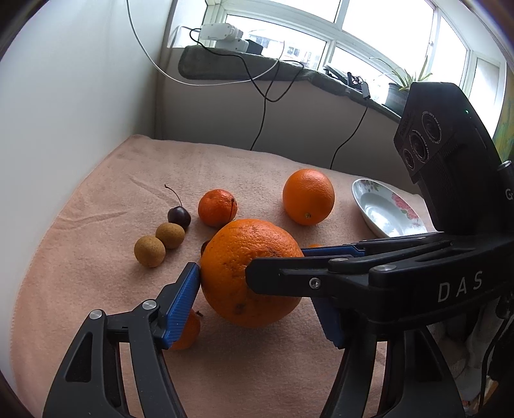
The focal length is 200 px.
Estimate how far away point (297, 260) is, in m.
0.08
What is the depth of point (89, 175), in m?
0.20
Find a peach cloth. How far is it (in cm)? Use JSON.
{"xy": [257, 370], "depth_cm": 10.9}
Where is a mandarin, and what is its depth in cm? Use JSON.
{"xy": [218, 207], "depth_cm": 19.0}
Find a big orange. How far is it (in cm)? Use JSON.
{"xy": [226, 272], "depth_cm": 10.5}
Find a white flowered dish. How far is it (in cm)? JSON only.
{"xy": [382, 209], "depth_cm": 31.5}
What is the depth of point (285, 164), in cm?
34.6
